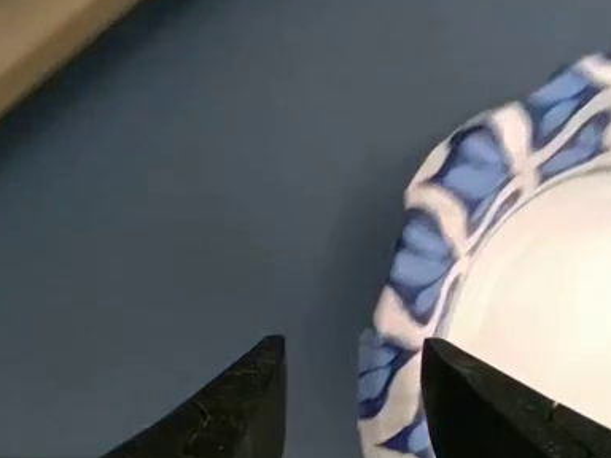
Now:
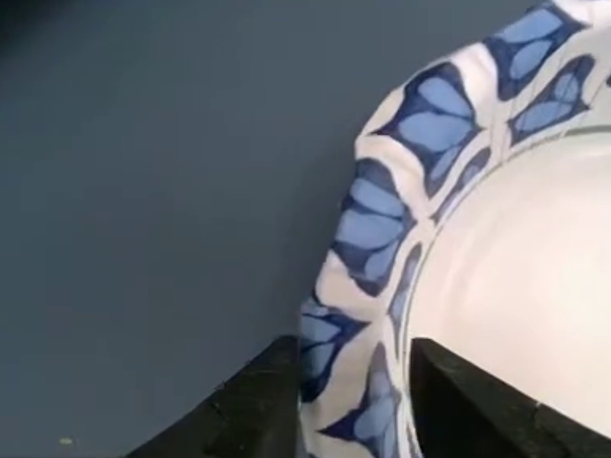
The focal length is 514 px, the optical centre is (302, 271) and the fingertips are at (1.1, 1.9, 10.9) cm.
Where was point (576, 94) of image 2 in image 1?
[598, 139]
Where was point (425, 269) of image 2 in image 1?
[461, 295]
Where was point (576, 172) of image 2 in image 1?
[598, 205]
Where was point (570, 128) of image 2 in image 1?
[593, 165]
